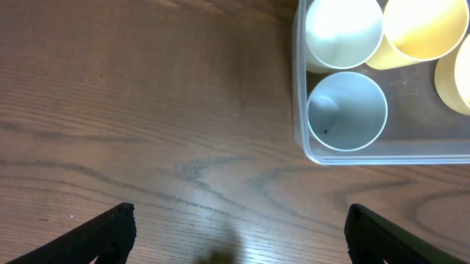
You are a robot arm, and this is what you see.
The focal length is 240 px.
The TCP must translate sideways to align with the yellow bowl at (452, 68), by 9.6 in to the right.
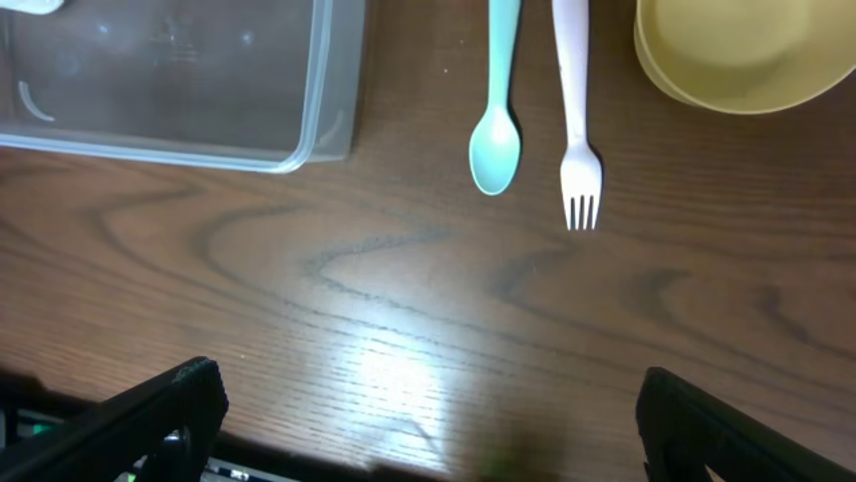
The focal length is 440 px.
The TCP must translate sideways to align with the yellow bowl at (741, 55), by 7.6 in to the right.
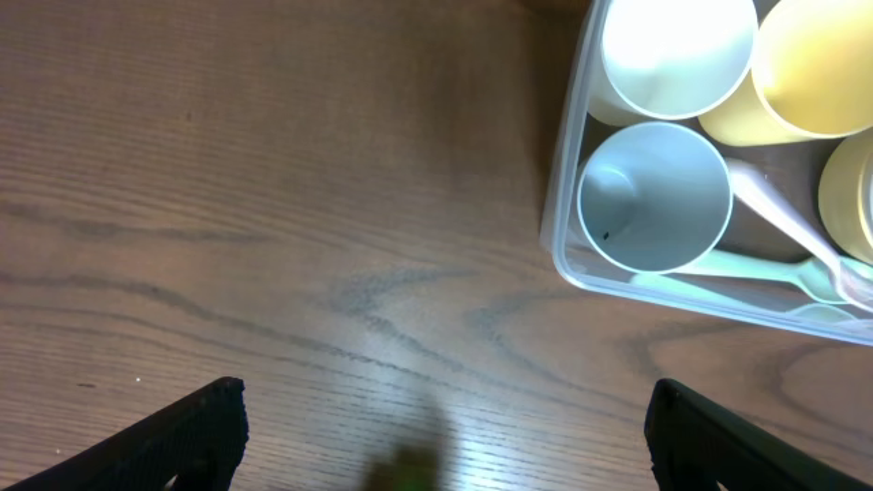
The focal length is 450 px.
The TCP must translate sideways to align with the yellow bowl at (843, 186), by 9.8 in to the right.
